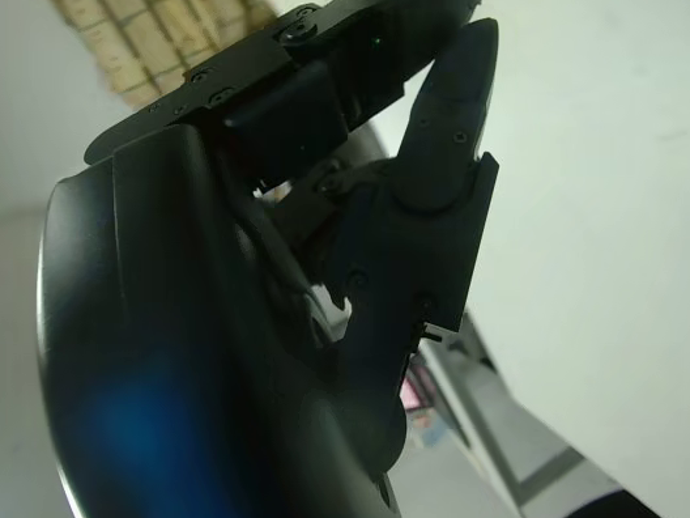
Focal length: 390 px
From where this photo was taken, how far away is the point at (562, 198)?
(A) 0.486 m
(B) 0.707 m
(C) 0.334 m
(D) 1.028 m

C

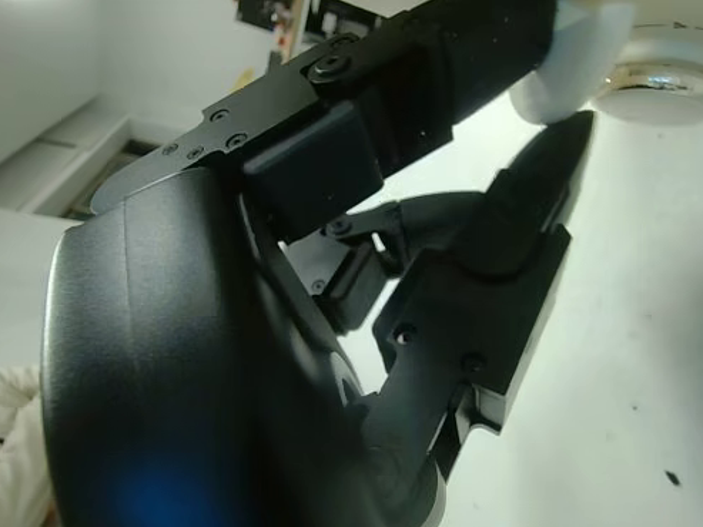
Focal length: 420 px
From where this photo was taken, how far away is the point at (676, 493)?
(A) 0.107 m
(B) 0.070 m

A

